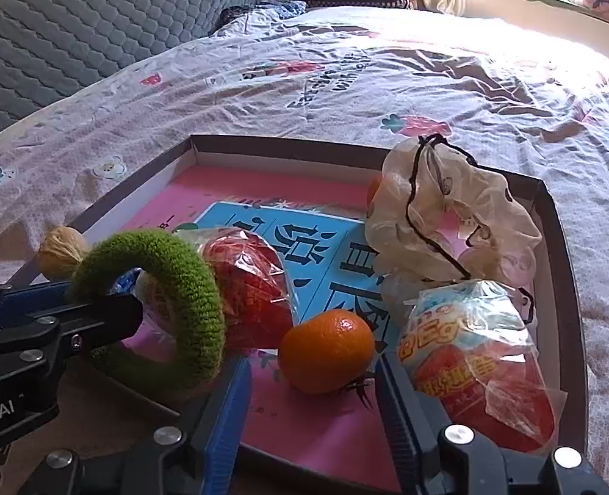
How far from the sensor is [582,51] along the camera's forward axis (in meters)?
0.882

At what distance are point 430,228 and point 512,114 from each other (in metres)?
0.355

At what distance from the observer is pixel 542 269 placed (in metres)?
0.187

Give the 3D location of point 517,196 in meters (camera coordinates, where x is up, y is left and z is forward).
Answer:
(0.039, -0.154, 0.240)

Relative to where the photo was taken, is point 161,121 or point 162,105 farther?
point 162,105

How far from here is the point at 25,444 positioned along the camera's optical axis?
13.1 centimetres

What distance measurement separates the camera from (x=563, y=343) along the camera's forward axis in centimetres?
13.7

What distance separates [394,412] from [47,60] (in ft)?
3.012

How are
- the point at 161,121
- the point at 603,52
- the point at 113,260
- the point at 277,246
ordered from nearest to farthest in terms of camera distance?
the point at 113,260
the point at 277,246
the point at 161,121
the point at 603,52

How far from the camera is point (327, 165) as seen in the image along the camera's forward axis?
0.961 feet

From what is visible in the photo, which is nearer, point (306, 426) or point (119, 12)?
point (306, 426)

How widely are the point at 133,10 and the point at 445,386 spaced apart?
1119mm

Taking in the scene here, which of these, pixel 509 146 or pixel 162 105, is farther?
pixel 162 105

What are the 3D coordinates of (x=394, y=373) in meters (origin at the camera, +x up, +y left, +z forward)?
(-0.035, -0.025, 0.097)

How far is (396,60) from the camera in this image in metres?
0.563

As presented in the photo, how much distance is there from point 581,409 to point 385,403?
0.081 m

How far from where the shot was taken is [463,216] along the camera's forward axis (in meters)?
0.172

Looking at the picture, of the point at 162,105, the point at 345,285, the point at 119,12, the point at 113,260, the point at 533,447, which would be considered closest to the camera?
the point at 533,447

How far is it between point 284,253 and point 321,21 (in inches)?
44.24

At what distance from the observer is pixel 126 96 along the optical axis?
1.734 feet

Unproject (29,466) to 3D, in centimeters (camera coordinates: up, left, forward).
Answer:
(-10.4, 13.7, 12.3)

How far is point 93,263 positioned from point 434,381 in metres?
0.139

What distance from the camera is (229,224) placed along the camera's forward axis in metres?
0.261
